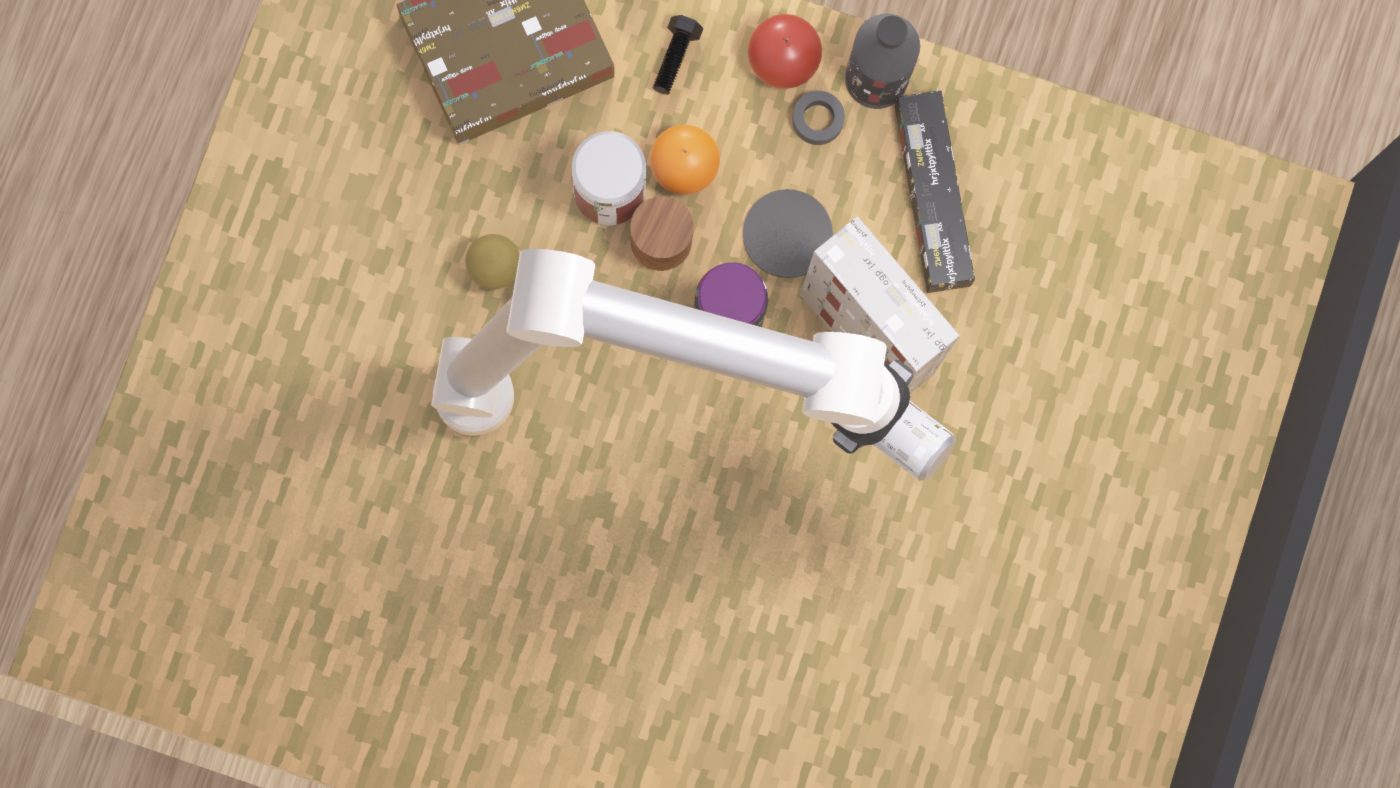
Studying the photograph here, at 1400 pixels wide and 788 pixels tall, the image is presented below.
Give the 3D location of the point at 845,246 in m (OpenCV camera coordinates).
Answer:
(0.139, -0.141, 2.708)

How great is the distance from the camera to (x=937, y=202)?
114.23 inches

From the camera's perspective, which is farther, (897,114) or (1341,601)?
(1341,601)

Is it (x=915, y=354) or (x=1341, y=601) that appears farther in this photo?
(x=1341, y=601)

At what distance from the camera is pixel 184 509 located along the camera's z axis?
2.870m

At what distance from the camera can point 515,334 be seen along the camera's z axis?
2.297m

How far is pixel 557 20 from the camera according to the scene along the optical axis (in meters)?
2.911

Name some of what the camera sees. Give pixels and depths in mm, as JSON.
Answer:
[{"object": "cylinder", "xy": [661, 233], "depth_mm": 2862}, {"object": "ball", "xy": [492, 261], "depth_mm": 2861}]

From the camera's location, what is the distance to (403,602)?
286.1cm

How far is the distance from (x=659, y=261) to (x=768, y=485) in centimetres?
25.3

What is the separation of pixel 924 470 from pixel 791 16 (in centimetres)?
57.1

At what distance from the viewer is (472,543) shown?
9.423 feet

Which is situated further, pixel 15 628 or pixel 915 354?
pixel 15 628

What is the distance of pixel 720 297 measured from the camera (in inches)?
109.24

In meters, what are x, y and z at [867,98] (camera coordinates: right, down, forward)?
(0.173, -0.304, 2.922)

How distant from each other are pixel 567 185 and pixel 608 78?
0.395 feet

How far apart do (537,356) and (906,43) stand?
492 mm

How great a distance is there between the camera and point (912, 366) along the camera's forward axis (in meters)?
2.692
